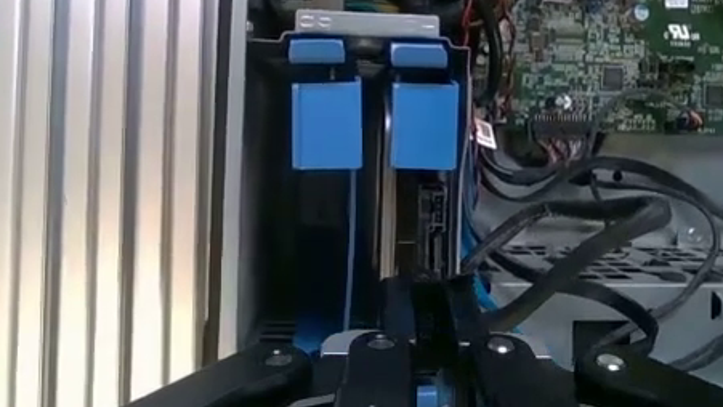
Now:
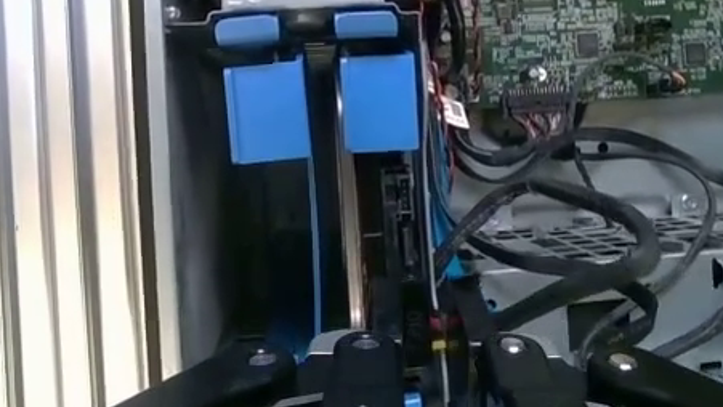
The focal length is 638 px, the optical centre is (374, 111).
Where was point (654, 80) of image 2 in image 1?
[673, 118]
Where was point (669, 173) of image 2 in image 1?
[678, 207]
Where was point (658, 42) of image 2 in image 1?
[679, 82]
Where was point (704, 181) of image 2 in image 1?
[711, 218]
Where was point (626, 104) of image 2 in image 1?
[643, 138]
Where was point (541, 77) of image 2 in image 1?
[565, 105]
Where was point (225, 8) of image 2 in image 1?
[297, 30]
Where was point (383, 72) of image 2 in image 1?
[431, 99]
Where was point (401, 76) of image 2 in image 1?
[446, 103]
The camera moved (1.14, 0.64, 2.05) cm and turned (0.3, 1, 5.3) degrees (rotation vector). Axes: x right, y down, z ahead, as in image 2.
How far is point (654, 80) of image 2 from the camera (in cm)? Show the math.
Same point in image 1: (673, 118)
Lens distortion: small
Without the rotation = (673, 118) rotated by (-0.3, -1, -5.3) degrees = (659, 94)
Parallax in y = 94 - 80 = 14 px
Pixels from centre = 94 - 111 = -17 px
Depth = (focal length * move down - pixels from centre * move ahead) / parallax = (638 * 0.64 - (-17) * 2.05) / 14 = (408.32 - (-34.85)) / 14 = 443.17 / 14 = 31.7 cm
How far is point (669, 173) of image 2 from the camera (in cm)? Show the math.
Same point in image 1: (678, 207)
Lens distortion: small
Without the rotation = (678, 207) rotated by (-0.3, -1, -5.3) degrees = (672, 182)
Parallax in y = 182 - 173 = 9 px, too small to triangulate
Depth: about 33.3 cm
